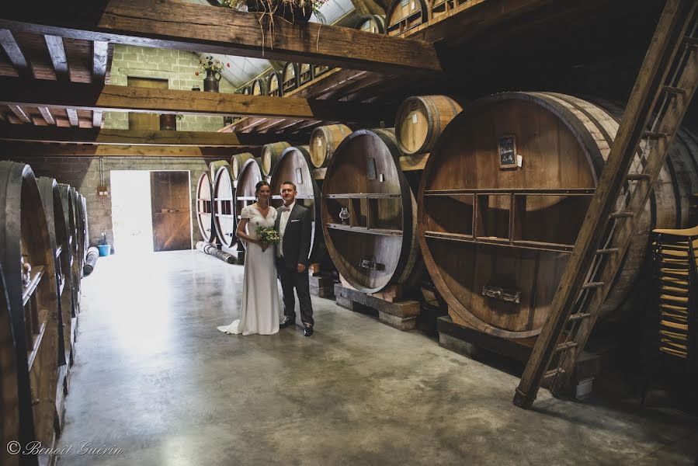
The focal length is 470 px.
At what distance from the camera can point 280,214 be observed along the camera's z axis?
4.71 meters

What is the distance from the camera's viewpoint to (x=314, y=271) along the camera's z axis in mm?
6281

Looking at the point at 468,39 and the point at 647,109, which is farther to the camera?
the point at 468,39

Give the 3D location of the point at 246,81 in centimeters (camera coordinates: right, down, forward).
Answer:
(-299, -442, 1380)

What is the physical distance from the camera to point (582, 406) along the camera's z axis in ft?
9.57

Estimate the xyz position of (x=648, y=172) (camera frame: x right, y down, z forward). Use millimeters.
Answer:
(1695, -340, 2680)

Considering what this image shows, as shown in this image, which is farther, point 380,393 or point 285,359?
point 285,359

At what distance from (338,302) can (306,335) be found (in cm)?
121

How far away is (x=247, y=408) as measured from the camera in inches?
118

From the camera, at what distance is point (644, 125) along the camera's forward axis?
251cm

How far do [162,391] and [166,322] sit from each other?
1.87 meters

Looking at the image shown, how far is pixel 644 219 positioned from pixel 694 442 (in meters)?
1.23

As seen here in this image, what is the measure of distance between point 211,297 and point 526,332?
4.28m

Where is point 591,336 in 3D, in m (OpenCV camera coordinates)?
(1.72, 0.74, 3.37)

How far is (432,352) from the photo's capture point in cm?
394

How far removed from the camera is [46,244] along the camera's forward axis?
2.29 m

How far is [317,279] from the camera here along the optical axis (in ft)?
20.4

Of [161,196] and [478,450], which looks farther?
[161,196]

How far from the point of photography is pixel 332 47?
3676 mm

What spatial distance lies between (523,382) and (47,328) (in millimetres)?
2653

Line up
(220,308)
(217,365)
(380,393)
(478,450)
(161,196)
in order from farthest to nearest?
(161,196)
(220,308)
(217,365)
(380,393)
(478,450)

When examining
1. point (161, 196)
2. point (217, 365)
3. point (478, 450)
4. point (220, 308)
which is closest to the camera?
point (478, 450)

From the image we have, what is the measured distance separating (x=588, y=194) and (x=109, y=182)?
1219 centimetres
